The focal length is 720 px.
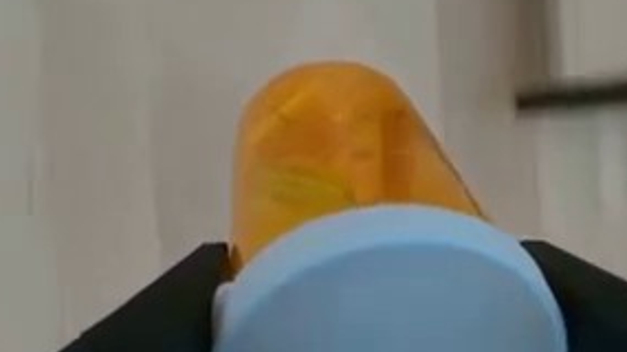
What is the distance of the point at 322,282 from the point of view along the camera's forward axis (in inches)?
3.08

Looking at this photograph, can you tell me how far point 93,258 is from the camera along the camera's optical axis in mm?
340

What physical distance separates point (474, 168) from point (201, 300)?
0.29 m

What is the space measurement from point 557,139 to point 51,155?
24.8cm

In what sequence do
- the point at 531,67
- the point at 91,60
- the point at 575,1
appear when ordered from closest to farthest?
1. the point at 575,1
2. the point at 91,60
3. the point at 531,67

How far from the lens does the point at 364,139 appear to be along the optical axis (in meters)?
0.12

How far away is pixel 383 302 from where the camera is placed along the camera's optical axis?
79 millimetres

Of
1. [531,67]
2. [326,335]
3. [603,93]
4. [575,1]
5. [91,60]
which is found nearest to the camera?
[326,335]

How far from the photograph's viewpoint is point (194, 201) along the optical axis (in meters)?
0.34

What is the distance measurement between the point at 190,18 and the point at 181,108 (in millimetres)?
43

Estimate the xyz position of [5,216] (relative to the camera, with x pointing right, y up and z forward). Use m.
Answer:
(-0.146, -0.019, 0.333)

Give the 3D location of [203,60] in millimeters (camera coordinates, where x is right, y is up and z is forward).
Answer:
(-53, 55, 337)

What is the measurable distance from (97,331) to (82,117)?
0.906 ft

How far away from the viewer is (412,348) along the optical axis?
82 millimetres

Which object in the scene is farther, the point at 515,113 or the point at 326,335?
the point at 515,113

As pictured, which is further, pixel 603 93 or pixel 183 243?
pixel 183 243

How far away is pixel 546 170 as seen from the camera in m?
0.36

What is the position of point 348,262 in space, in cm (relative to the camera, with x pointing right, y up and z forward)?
(0.4, -0.9, 7.7)

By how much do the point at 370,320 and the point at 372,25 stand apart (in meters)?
0.28

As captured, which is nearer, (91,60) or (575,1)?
(575,1)

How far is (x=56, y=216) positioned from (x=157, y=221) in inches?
1.87

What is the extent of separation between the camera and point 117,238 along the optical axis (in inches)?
13.39

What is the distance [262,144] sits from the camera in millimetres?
121
